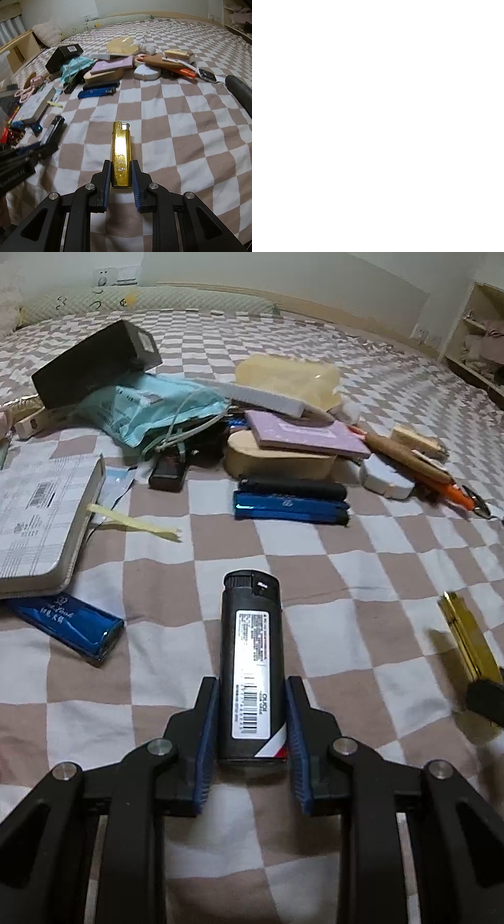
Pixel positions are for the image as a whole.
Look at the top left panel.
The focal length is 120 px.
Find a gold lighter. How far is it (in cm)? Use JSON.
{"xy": [121, 151], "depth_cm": 12.0}
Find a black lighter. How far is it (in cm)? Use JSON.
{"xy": [53, 130], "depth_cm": 16.8}
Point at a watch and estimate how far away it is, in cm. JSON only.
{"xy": [206, 74], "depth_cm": 19.0}
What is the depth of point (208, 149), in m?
0.12
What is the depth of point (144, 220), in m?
0.10
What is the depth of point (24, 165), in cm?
8.6
